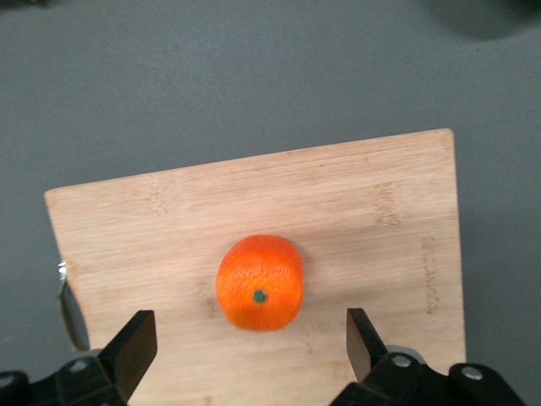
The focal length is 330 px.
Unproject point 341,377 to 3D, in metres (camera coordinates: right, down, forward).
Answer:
(0.061, 0.152, 0.290)

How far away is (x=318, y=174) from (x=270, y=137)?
0.050 meters

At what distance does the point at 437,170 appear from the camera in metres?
0.258

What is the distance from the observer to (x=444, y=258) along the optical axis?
0.270 m

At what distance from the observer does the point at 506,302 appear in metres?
0.289

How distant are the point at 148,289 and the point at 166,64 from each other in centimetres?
18.6

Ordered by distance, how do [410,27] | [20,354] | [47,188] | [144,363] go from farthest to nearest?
[20,354] > [47,188] > [410,27] > [144,363]

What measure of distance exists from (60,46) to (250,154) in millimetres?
174

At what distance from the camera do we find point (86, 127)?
26.9 centimetres

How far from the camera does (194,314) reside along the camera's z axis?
11.04 inches

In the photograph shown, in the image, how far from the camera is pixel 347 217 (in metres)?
0.265

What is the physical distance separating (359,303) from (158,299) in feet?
0.561

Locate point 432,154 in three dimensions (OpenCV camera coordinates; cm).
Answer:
(12.5, -4.1, 25.6)

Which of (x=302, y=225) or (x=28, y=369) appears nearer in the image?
(x=302, y=225)

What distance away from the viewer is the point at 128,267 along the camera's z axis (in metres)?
0.274

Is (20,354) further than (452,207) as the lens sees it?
Yes

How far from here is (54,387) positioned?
0.101 meters

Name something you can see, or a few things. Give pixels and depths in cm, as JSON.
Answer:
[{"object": "orange", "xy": [259, 283], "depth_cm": 21.9}]
